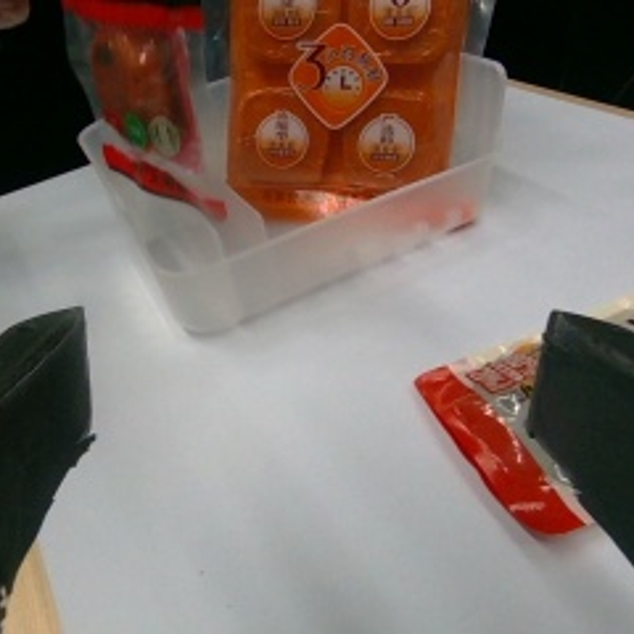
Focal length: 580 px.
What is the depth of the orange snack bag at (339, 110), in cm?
37.4
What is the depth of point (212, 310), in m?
0.314
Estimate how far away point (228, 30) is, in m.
0.376
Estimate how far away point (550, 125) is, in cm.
46.0
